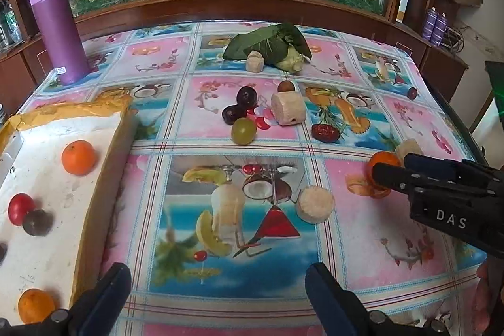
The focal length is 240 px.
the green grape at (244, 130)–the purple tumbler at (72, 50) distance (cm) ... 34
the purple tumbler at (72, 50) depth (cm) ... 30
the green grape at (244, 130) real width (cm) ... 2
